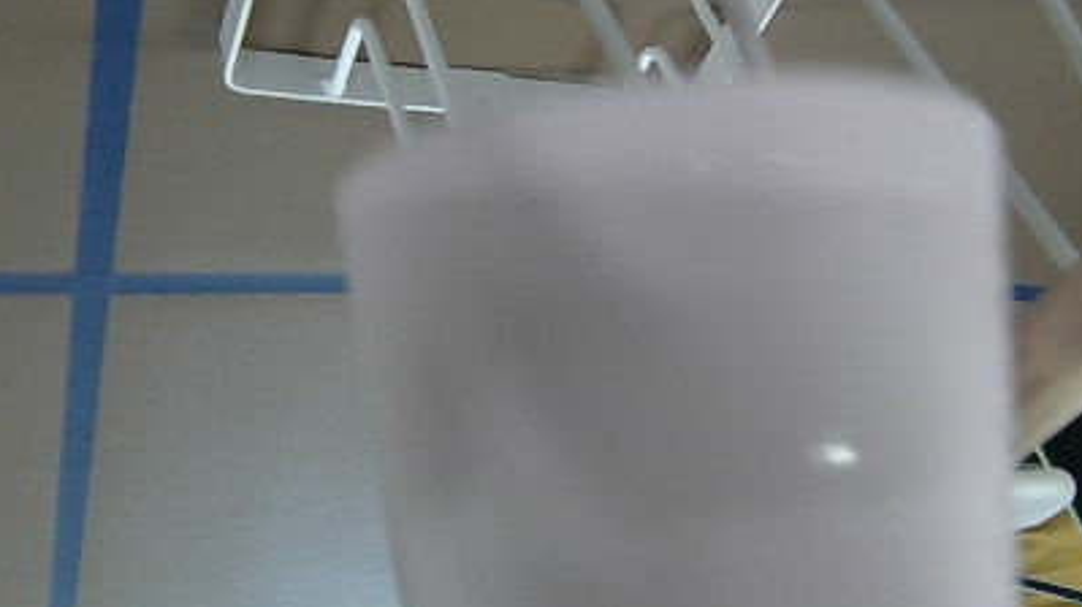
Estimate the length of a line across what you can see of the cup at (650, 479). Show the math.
Real size ≈ 5.3 cm
Opposite edges: (385, 489), (1009, 467)
Apparent size = √((1009 − 385)² + (489 − 467)²) = 624 px
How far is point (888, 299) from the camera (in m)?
0.096
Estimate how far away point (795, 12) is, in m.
0.344
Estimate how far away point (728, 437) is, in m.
0.088
